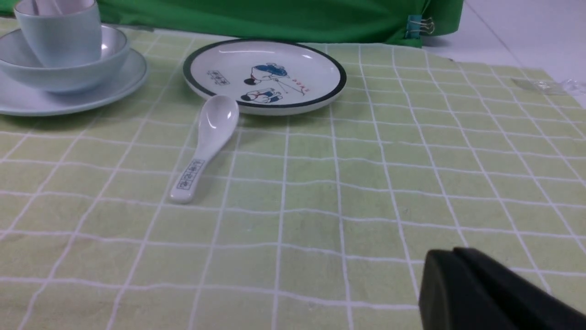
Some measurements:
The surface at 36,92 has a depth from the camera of 0.432 metres.
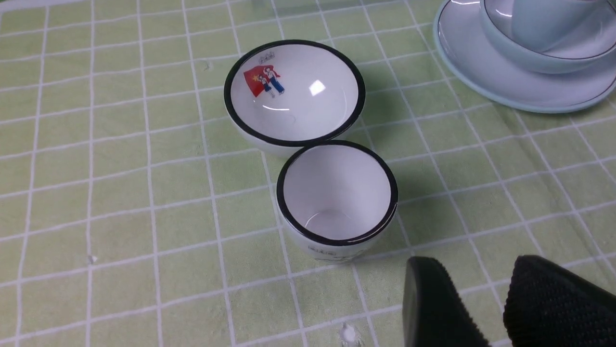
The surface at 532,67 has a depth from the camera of 0.401 metres.
